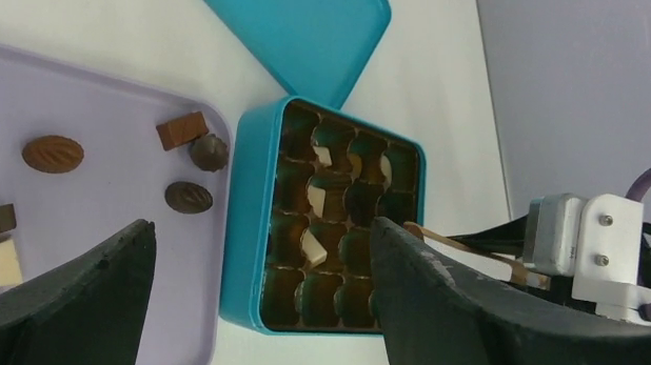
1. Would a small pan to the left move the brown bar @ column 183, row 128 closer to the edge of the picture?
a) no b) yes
a)
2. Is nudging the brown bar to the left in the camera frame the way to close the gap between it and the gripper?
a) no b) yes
a)
